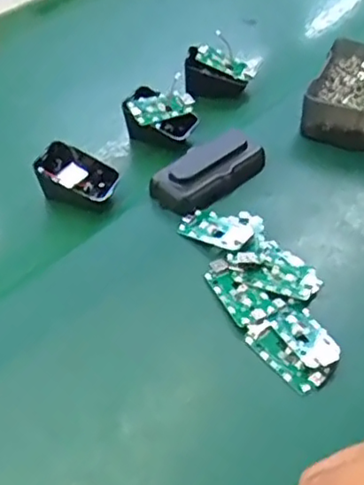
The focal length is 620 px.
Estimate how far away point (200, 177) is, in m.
0.528
